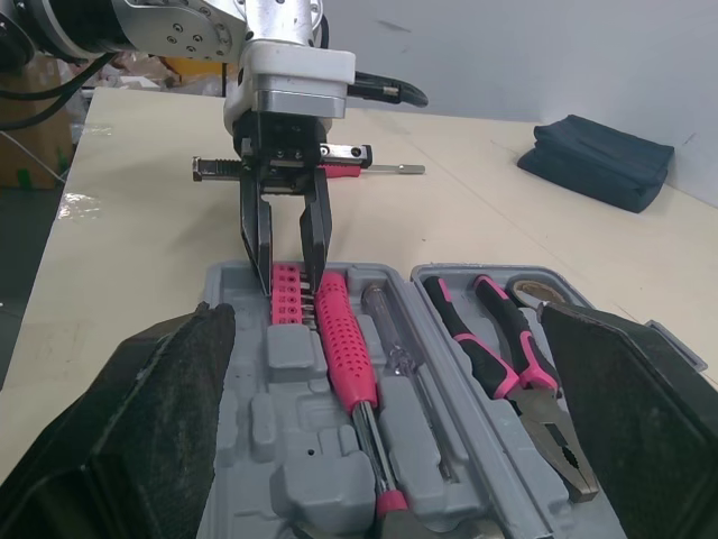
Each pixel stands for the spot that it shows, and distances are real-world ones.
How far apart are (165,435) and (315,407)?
14.2 centimetres

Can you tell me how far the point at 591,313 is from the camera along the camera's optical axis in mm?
85

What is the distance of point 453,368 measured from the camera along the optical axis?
0.228m

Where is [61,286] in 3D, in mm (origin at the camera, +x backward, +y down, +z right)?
(-252, 9, -173)

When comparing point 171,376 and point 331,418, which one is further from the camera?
point 331,418

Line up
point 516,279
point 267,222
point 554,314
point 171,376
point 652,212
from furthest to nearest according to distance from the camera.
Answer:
point 652,212 > point 516,279 > point 267,222 > point 554,314 > point 171,376

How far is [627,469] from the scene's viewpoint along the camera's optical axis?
70mm

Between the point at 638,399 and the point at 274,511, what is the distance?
0.134 metres

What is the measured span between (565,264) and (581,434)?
1.126 ft

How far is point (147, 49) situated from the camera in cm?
27.7

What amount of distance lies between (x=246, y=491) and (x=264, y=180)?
0.161m

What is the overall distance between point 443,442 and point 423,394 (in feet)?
0.089

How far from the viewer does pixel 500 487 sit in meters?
0.176

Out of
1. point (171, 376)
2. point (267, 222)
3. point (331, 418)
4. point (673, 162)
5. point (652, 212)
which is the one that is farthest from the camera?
point (673, 162)

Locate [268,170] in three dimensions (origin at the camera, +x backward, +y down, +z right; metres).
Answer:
(-0.247, -0.056, -0.053)

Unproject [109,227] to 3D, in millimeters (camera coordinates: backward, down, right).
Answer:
(-311, -31, -180)

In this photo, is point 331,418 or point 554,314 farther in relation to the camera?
point 331,418

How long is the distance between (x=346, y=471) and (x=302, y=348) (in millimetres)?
65

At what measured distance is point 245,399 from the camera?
0.641 ft

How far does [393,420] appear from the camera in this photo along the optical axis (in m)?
0.195

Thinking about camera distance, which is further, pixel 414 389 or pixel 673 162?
pixel 673 162

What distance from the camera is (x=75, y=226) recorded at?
30.6 centimetres

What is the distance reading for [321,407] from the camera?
0.201 m
